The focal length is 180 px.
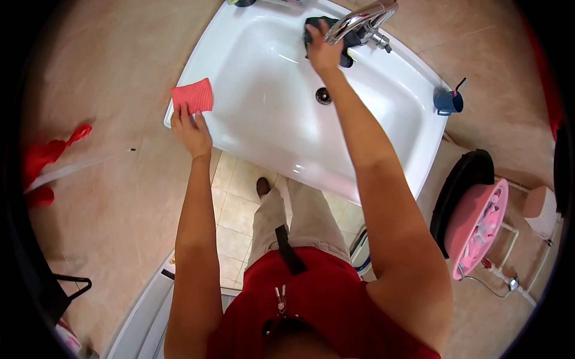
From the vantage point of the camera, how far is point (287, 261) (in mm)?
372

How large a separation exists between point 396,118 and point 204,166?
22.78 inches

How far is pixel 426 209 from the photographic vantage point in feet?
1.80

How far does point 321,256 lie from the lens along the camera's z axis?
0.41 m

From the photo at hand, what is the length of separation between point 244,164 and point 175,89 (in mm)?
890

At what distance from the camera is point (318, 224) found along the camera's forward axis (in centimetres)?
60.4

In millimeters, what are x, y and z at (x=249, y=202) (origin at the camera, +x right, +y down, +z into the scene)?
(-288, 244, 1339)

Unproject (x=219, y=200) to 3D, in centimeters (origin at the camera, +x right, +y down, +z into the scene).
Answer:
(-50.0, 22.7, 126.3)

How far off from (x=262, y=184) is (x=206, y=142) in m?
0.85

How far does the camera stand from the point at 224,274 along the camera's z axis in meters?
1.50

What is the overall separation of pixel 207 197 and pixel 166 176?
313 millimetres

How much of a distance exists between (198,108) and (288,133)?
26.2 cm

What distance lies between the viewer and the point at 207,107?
0.42 metres

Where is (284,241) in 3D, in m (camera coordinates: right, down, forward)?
(-0.010, 0.177, 0.429)

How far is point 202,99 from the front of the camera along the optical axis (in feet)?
1.35

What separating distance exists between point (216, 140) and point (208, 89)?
13.8cm

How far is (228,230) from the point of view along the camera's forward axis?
1.35 m

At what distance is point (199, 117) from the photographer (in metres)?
0.42
